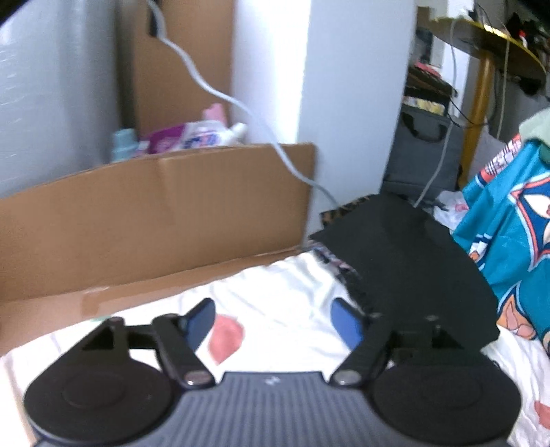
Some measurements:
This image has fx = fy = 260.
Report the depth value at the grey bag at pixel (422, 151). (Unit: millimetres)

689 mm from the camera.

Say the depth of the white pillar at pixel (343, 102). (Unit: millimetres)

The camera is 375 mm from the white pillar at pixel (343, 102).

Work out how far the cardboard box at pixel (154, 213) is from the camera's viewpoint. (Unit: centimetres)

Estimated at 38 cm.

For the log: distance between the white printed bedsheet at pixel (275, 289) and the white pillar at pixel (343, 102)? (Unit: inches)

Somewhere around 13 in.

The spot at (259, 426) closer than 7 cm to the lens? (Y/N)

Y

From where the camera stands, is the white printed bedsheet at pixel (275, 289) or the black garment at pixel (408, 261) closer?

The black garment sits closer.

